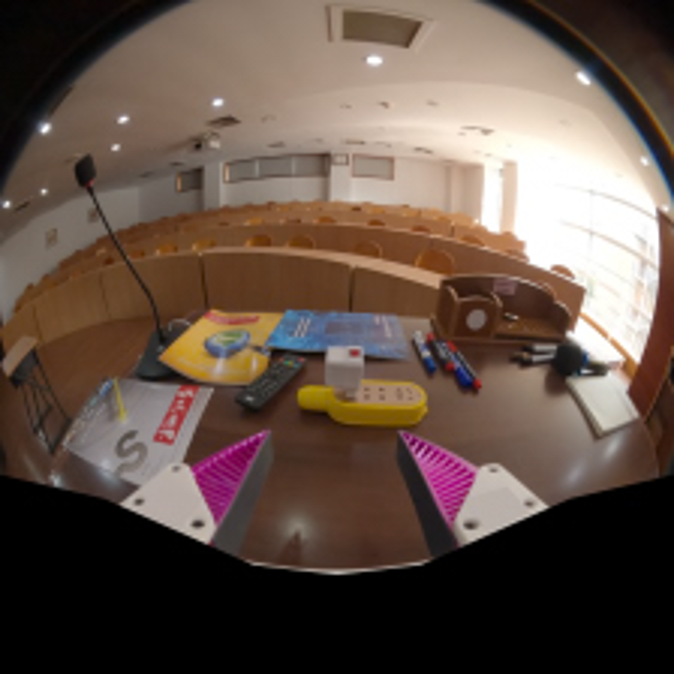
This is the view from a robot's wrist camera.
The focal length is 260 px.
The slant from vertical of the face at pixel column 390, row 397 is 87 degrees.
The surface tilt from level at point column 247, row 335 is 2 degrees.
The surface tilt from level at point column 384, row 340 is 2 degrees.
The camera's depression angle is 29 degrees.
